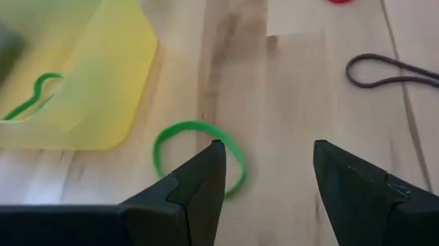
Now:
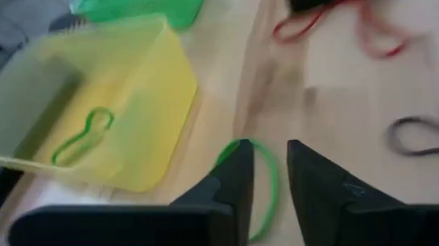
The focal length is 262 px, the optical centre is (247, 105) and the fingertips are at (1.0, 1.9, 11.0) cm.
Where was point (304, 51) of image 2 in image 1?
[264, 2]
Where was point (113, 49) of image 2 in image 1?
[58, 5]
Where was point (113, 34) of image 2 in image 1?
out of view
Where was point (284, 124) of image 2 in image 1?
[249, 71]
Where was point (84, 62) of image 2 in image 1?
[25, 23]
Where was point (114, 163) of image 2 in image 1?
[70, 118]
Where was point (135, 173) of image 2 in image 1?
[97, 127]
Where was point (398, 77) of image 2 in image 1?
[352, 20]
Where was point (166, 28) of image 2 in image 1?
out of view
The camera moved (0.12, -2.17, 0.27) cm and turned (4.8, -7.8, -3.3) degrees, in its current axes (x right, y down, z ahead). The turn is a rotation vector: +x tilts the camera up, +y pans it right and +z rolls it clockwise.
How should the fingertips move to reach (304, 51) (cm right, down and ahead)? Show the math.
Same point in image 1: (264, 2)
Lens distortion: small
With the camera's turn undone = (264, 2) rotated by (-4.8, 7.8, 3.3) degrees = (305, 27)
Disparity in y = 27 - 51 = -24 px
Pixels from centre = 27 - 105 = -78 px
Depth = (focal length * move down - pixels from centre * move ahead) / disparity = (262 * (-2.17) - (-78) * 0.27) / (-24) = (-568.54 - (-21.06)) / (-24) = -547.48 / (-24) = 22.8 cm
Right of the camera = (x - centre x) * depth / focal length = (304 - 247) * 22.8 / 262 = 5.0 cm
Down from the camera = (y - centre y) * depth / focal length = (51 - 105) * 22.8 / 262 = -4.7 cm
From the fingertips = (right, down, depth) - fingertips = (5.0, -4.7, 22.8) - (1.0, 1.9, 11.0) = (4.0, -6.6, 11.8) cm
Between the fingers? no
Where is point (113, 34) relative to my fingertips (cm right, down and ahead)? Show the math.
Same point in image 1: out of view, so can't triangulate
Estimated depth: about 23.2 cm
Right of the camera = (x - centre x) * depth / focal length = (113 - 247) * 23.2 / 262 = -11.9 cm
Down from the camera = (y - centre y) * depth / focal length = (34 - 105) * 23.2 / 262 = -6.3 cm
From the fingertips = (right, down, depth) - fingertips = (-11.9, -6.3, 23.2) - (1.0, 1.9, 11.0) = (-12.9, -8.2, 12.2) cm
Between the fingers? no
